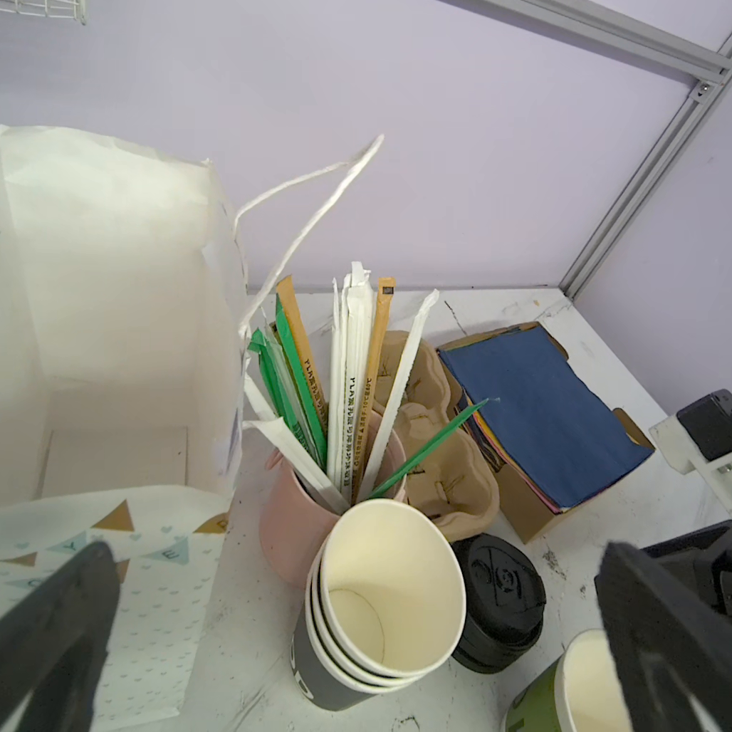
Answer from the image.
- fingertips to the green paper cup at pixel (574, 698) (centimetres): 32.8
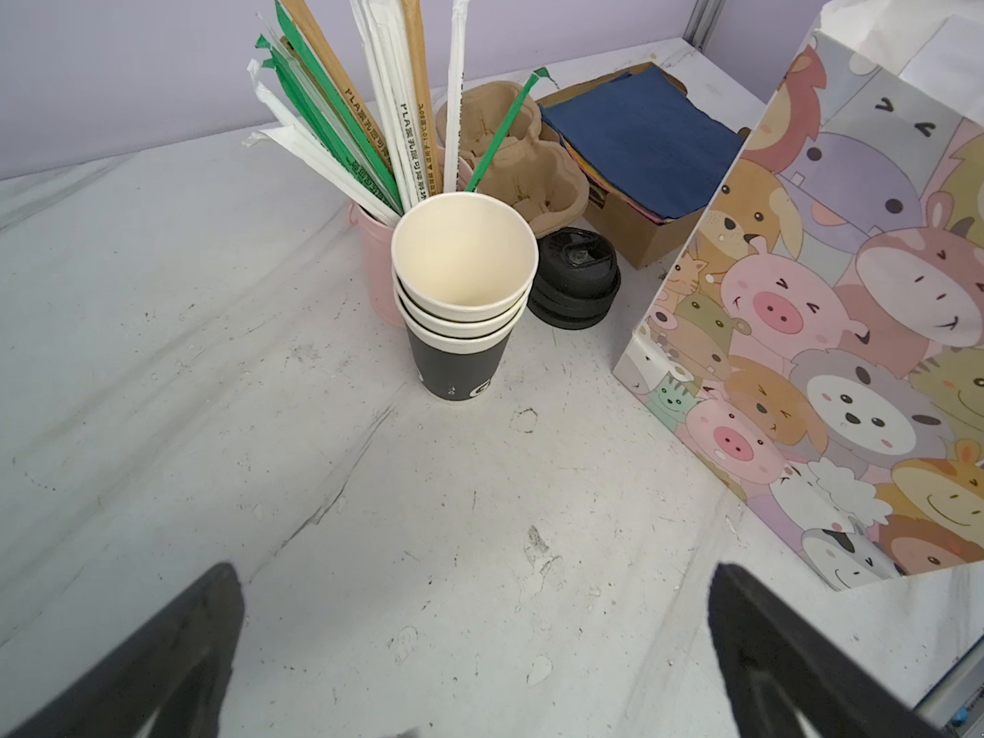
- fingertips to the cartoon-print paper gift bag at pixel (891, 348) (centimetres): 23.1
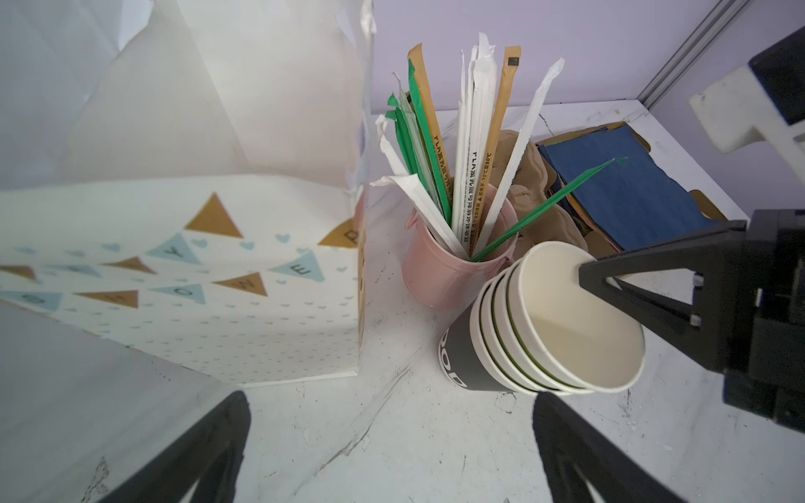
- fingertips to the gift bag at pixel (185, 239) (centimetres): 7.8
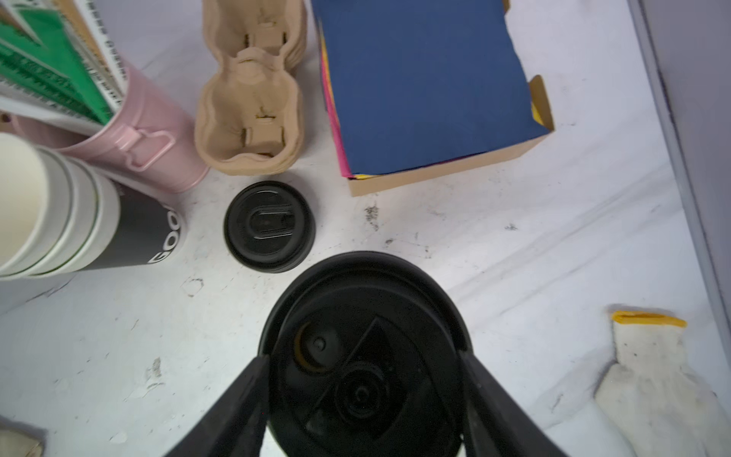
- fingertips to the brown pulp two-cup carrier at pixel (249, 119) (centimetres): 29.3
